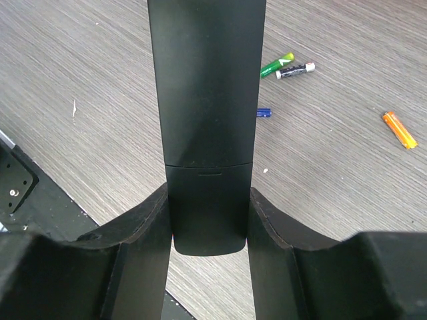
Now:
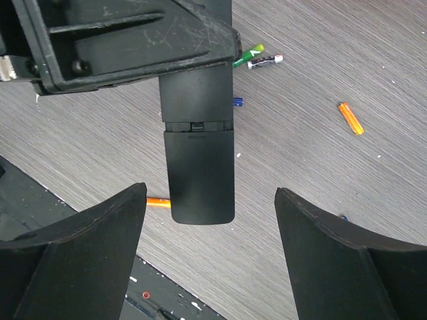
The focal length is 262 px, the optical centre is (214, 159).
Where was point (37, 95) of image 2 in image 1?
[74, 109]
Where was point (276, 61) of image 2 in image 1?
[307, 69]
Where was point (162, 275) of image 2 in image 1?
[176, 303]
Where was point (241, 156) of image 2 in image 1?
[269, 171]
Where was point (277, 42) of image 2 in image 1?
[309, 51]
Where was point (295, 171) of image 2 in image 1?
[332, 190]
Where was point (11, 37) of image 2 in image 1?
moved
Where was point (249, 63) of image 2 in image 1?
[277, 72]
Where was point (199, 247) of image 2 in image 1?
[219, 274]
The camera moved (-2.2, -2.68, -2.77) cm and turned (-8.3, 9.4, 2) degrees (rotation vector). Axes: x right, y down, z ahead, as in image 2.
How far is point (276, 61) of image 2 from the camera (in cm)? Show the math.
In image 1: (307, 69)
Lens distortion: small
Corrected for the turn = (307, 69) rotated by (8.3, -9.4, -2) degrees = (261, 26)
Disparity in y = 26 - 61 = -35 px
Pixels from centre = 26 - 159 = -133 px
Depth = (focal length · move down - pixels from centre · move ahead) / disparity = (262 · (-2.68) - (-133) · (-2.77)) / (-35) = (-702.16 - 368.41) / (-35) = -1070.57 / (-35) = 30.6 cm
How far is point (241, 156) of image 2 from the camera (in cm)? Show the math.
In image 1: (269, 171)
Lens distortion: small
Corrected for the turn = (269, 171) rotated by (8.3, -9.4, -2) degrees = (225, 132)
Disparity in y = 132 - 156 = -24 px
Pixels from centre = 132 - 159 = -27 px
Depth = (focal length · move down - pixels from centre · move ahead) / disparity = (262 · (-2.68) - (-27) · (-2.77)) / (-24) = (-702.16 - 74.79) / (-24) = -776.95 / (-24) = 32.4 cm
